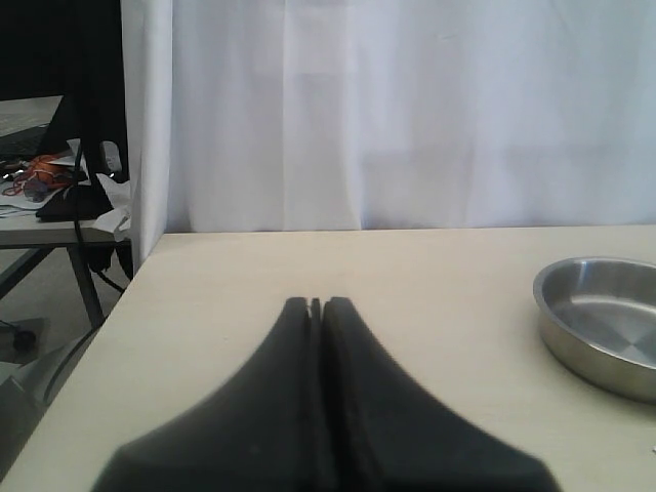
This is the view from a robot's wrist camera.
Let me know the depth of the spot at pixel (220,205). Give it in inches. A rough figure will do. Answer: The spot at pixel (220,205) sits about 28 inches away.
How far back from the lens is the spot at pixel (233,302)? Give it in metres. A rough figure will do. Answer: It's 0.55 metres away.
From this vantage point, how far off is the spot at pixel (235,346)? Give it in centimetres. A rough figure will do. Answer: I'd say 48 centimetres.
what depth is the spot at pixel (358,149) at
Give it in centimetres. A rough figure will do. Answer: Estimated at 67 centimetres.
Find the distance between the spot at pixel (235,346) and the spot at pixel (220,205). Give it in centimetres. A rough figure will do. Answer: Somewhere around 27 centimetres.
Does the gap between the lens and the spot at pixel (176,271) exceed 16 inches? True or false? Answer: True.
